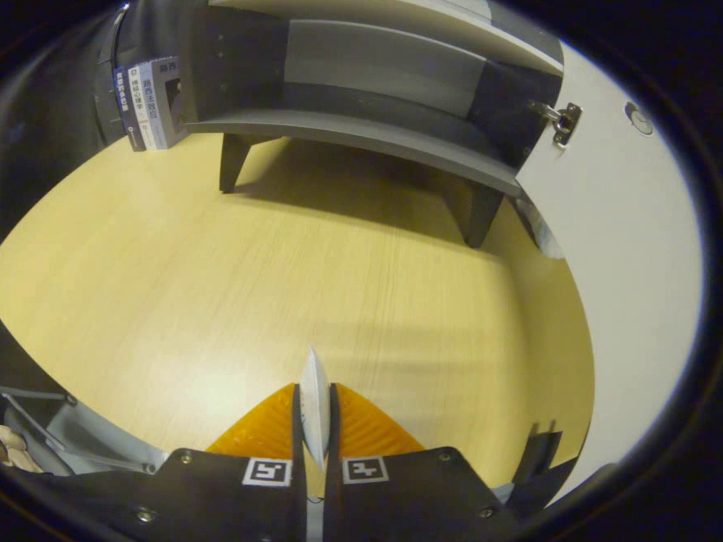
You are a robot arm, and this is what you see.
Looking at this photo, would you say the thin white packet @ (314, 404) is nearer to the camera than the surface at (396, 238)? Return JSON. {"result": true}
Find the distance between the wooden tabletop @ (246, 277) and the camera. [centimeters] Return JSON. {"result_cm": 23.4}
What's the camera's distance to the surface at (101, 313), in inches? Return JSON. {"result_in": 6.8}
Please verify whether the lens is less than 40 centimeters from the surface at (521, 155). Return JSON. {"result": true}
